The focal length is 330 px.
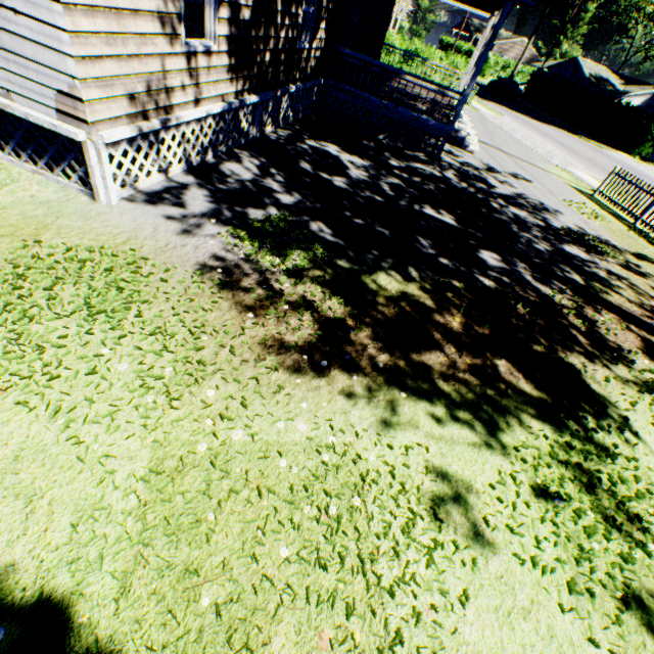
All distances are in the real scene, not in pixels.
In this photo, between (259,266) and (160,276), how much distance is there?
54.8 inches

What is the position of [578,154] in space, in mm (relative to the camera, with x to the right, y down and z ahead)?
(17139, -11716, 22250)

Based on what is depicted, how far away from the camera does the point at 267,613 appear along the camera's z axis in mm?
2424

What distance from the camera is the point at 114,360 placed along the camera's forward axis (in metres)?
3.49

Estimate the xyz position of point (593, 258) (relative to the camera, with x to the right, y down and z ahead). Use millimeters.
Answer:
(7581, -1964, 9312)

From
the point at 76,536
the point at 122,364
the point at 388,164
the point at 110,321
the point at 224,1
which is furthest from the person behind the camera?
the point at 388,164

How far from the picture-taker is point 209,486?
290 centimetres

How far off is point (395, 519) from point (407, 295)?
3589mm

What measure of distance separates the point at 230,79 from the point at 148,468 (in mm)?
7584

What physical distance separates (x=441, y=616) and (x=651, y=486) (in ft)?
11.6

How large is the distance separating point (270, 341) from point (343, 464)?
1.74 m

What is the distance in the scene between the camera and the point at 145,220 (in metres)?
5.27

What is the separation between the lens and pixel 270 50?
7836 mm

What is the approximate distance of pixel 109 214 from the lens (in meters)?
5.15

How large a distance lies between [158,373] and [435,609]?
3.32 metres

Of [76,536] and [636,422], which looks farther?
[636,422]

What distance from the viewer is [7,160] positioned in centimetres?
538

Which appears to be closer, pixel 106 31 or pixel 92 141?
pixel 106 31

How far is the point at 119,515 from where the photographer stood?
2598mm

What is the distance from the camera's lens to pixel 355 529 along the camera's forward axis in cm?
296

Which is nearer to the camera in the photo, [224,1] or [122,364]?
[122,364]

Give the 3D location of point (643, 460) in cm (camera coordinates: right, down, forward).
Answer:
(430, 181, 445)

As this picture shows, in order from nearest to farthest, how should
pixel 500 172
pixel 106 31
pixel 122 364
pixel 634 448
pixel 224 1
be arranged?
pixel 122 364, pixel 106 31, pixel 634 448, pixel 224 1, pixel 500 172
